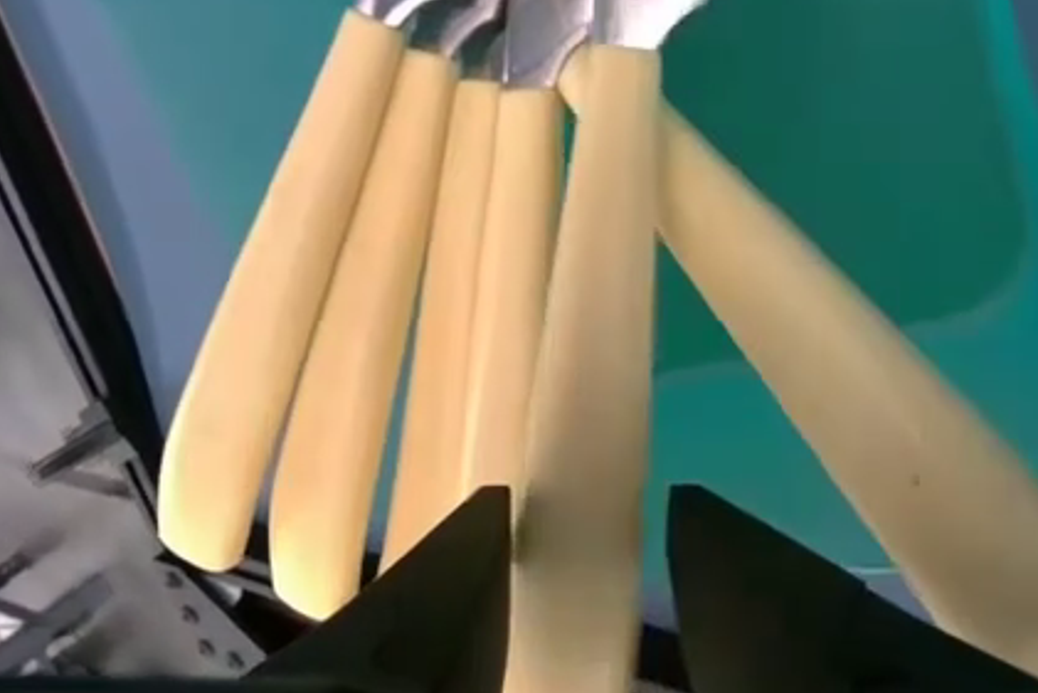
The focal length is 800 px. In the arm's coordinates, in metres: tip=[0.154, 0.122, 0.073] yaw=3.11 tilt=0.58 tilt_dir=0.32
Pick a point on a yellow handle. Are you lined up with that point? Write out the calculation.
Yellow handle: pixel (568, 553)
Spot straight below the gripper: (587, 518)
Offset right in the picture: about 0.003 m
Offset up in the picture: about 0.005 m, ignoring height (the point only appears below the landing spot because of the viewpoint)
Picture right, in the arm's axes = (cos(yaw), sin(yaw)) = (cos(3.11), sin(3.11)) = (-1.000, 0.032)
Picture up, in the arm's axes = (-sin(yaw), cos(yaw)) = (-0.032, -1.000)
Move = offset right * picture right + offset up * picture up = 0.003 * (-1.000, 0.032) + 0.005 * (-0.032, -1.000) = (-0.003, -0.005) m
Goal = tip + move = (0.154, 0.122) + (-0.003, -0.005) = (0.151, 0.117) m
Distance to move = sqrt((-0.003)^2 + (-0.005)^2) = 0.006 m
Lined up (within 0.02 m)? 0.006 < 0.02, so yes
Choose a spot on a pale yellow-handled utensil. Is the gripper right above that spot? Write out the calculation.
Pale yellow-handled utensil: pixel (580, 422)
Spot straight below the gripper: (587, 518)
Offset right in the picture: about -0.001 m
Offset up in the picture: about 0.017 m
Picture right, in the arm's axes = (cos(yaw), sin(yaw)) = (cos(3.11), sin(3.11)) = (-1.000, 0.032)
Picture up, in the arm's axes = (-sin(yaw), cos(yaw)) = (-0.032, -1.000)
Move = offset right * picture right + offset up * picture up = -0.001 * (-1.000, 0.032) + 0.017 * (-0.032, -1.000) = (0.000, -0.017) m
Goal = tip + move = (0.154, 0.122) + (0.000, -0.017) = (0.154, 0.105) m
Distance to move = sqrt(0.000^2 + (-0.017)^2) = 0.017 m
Lined up (within 0.02 m)? 0.017 < 0.02, so yes
